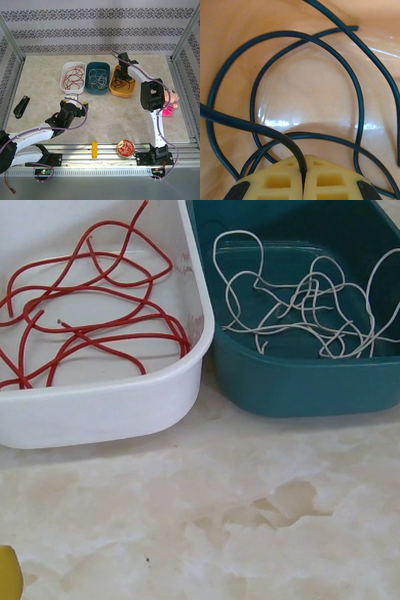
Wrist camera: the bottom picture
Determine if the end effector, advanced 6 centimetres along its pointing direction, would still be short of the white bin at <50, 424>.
Yes.
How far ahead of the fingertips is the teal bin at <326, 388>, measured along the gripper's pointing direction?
15.5 centimetres.
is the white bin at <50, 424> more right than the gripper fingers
No.
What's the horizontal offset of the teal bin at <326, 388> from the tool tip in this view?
Right: 6.3 centimetres.
